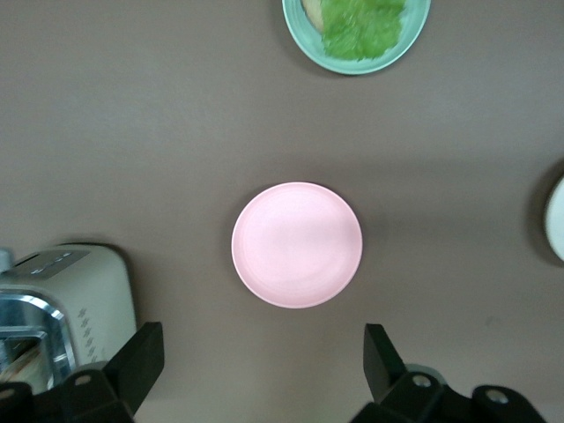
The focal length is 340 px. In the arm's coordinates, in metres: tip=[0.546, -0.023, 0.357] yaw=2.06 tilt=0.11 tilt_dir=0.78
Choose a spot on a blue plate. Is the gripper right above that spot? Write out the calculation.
Blue plate: at (306, 35)
Spot straight below the gripper: (270, 210)
Gap right in the image: about 0.057 m
Gap up in the image: about 0.246 m
Image right, in the arm's axes = (cos(yaw), sin(yaw)) = (cos(2.06), sin(2.06)) = (-0.470, 0.883)
Image up, in the arm's axes = (-sin(yaw), cos(yaw)) = (-0.883, -0.470)
Move = gap right * image right + gap up * image up = 0.057 * (-0.470, 0.883) + 0.246 * (-0.883, -0.470) = (-0.244, -0.065) m
Target = tip + move = (0.546, -0.023) + (-0.244, -0.065) = (0.302, -0.088) m
Distance to move = sqrt((-0.244)^2 + (-0.065)^2) = 0.253 m
Lined up (within 0.02 m)? 0.253 >= 0.02, so no
